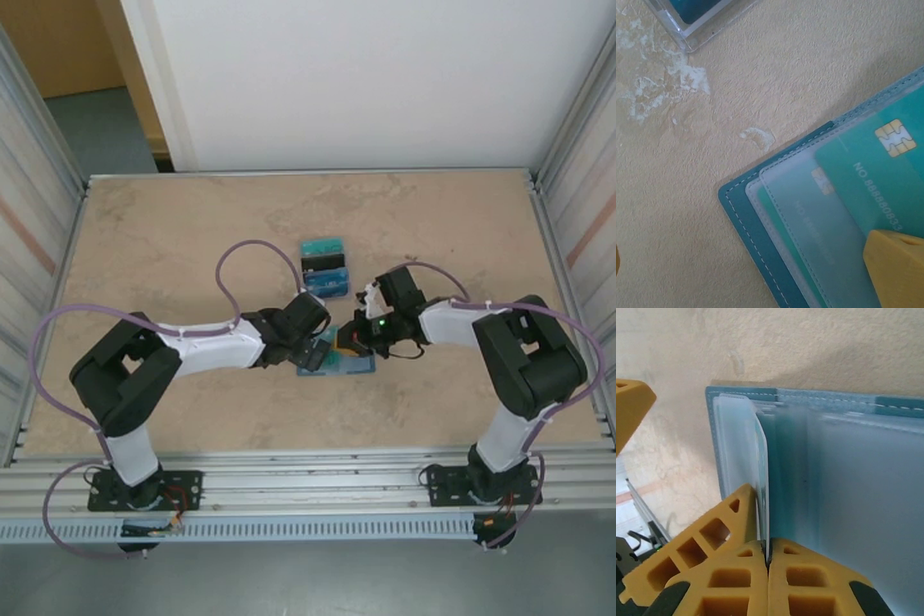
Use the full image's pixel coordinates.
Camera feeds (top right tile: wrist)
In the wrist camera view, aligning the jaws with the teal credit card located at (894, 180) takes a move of 56 millimeters right and 24 millimeters up.
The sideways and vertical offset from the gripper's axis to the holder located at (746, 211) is 3 millimeters right and 3 millimeters up.
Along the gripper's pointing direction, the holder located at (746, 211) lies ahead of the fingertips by 15 millimeters.
